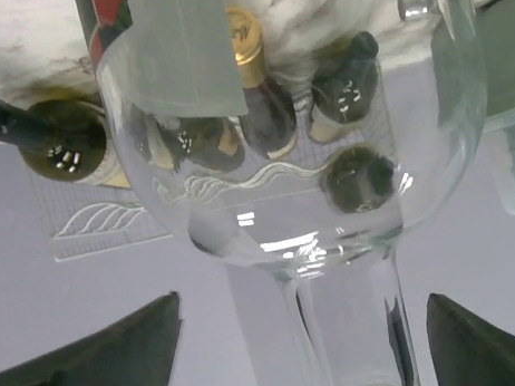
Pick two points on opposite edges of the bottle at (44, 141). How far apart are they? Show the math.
Real span: about 6.6 cm
Endpoints: (41, 175), (49, 100)
Span in the image = sqrt((49 - 41)^2 + (175 - 100)^2) = 75 px
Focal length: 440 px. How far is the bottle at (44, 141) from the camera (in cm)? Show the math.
Depth = focal length * real span / span in the image = 440 * 6.6 / 75 = 38.7 cm
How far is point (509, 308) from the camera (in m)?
0.641
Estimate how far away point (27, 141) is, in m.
0.334
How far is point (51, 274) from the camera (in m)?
0.586
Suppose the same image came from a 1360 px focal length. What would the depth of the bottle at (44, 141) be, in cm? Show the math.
Depth = focal length * real span / span in the image = 1360 * 6.6 / 75 = 119.7 cm
